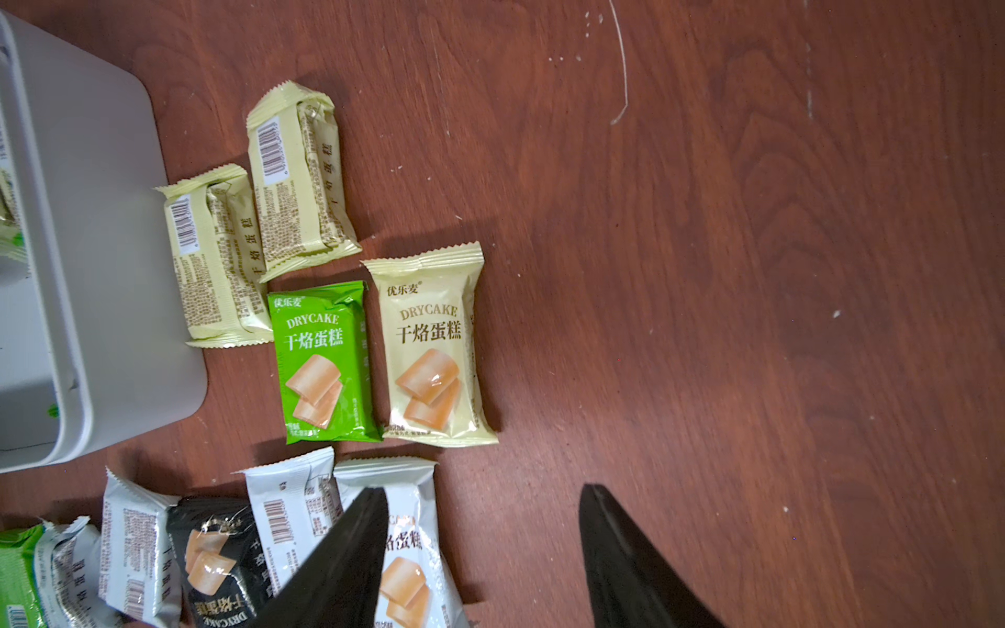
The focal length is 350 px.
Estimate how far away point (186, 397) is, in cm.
18.4
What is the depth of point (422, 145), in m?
0.165
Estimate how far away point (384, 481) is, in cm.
16.1
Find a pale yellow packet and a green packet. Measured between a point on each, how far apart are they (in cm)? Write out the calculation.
Pale yellow packet: pixel (424, 284), depth ≈ 15.2 cm
Green packet: pixel (319, 319), depth ≈ 16.4 cm
Difference in the image plane ≈ 5.3 cm
Depth difference = 16.4 - 15.2 = 1.2 cm
Total distance = √(difference in the image plane² + depth difference²) = √(5.3² + 1.2²) = 5.4 cm
